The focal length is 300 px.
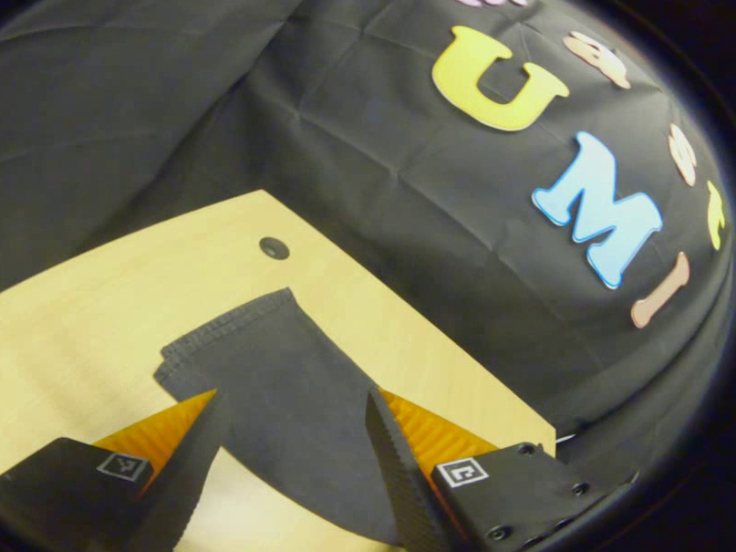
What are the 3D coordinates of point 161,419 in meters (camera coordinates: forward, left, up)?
(0.086, 0.083, -0.072)

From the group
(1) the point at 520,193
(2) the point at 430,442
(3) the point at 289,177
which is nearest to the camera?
(2) the point at 430,442

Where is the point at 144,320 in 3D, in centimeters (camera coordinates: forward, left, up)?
(25.2, 24.8, -6.1)

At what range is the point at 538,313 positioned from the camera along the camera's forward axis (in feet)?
2.214

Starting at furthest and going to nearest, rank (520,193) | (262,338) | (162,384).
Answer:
(520,193) → (262,338) → (162,384)

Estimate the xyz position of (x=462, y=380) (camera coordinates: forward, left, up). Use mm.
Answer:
(554, -211, -242)

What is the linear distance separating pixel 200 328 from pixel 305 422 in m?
0.177

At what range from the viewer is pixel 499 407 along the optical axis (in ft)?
1.869

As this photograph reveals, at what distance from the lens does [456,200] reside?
67.6cm

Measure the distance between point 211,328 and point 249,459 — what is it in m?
0.181

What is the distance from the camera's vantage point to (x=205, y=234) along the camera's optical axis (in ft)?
1.370

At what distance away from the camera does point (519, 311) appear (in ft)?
2.284

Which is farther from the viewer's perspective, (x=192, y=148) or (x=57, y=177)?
(x=192, y=148)

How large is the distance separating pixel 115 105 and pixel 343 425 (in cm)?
99.0

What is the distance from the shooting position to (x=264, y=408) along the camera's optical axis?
0.884ft

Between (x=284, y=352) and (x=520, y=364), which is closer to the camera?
(x=284, y=352)

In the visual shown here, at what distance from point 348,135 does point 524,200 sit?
50.7cm

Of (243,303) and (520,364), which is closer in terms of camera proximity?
(243,303)

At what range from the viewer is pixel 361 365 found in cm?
41.8

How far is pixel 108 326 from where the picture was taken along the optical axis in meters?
0.214

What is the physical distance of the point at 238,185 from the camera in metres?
0.954

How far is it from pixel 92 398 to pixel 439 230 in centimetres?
76.0

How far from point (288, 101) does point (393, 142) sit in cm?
40.6
